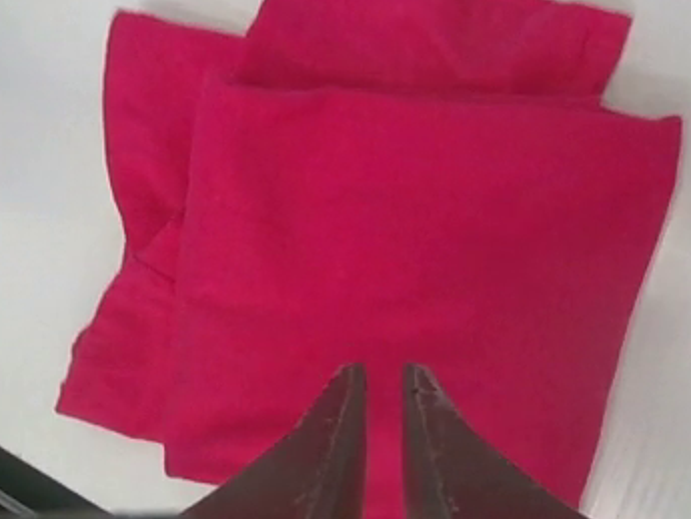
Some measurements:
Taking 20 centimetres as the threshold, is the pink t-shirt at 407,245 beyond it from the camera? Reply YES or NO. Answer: YES
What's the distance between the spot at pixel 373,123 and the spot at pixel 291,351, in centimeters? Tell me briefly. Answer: 10.2 centimetres
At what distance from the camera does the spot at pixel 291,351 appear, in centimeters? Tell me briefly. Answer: 33.7 centimetres.
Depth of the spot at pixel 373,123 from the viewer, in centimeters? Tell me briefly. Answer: Around 32.3 centimetres.
